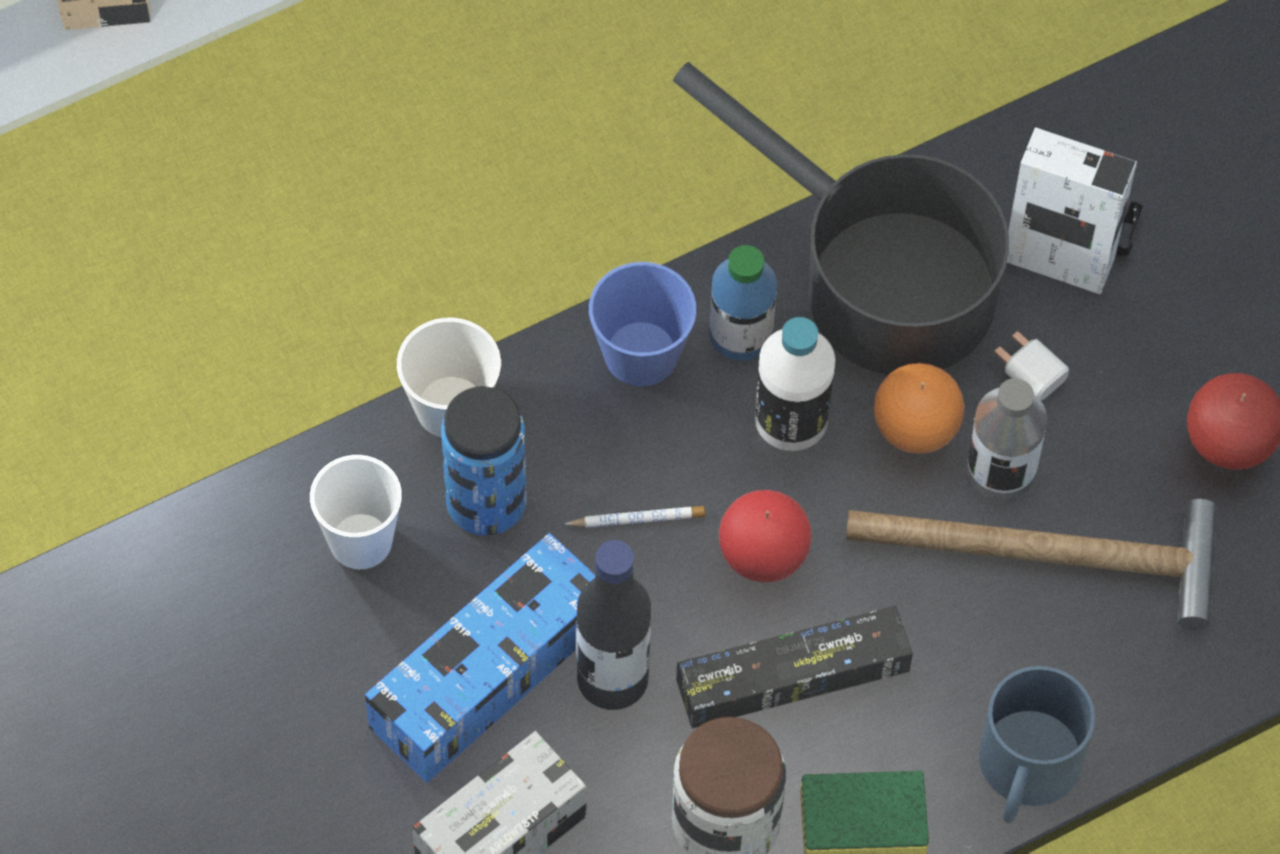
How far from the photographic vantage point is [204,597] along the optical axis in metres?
3.418

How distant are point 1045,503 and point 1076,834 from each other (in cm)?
79.5

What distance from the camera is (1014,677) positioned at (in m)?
3.301

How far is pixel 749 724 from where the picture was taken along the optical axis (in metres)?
3.239

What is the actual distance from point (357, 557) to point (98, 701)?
0.805 ft

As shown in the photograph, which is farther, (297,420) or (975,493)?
(297,420)

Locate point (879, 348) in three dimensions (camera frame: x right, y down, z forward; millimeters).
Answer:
(205, -67, 3484)

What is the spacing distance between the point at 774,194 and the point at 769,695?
1.264m

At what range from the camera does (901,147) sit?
14.930ft

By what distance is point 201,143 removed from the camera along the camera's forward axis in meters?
4.542

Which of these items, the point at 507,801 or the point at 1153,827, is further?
the point at 1153,827

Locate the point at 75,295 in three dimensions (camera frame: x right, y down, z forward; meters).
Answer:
(-0.618, -0.144, 4.450)

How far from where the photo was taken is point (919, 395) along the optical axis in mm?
3435

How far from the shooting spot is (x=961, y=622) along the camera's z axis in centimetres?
341.6

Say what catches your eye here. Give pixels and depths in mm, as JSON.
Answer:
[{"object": "box", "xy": [481, 660], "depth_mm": 3320}]

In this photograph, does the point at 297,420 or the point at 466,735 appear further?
the point at 297,420

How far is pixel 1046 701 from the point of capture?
3.353 m

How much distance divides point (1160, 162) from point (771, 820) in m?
0.757
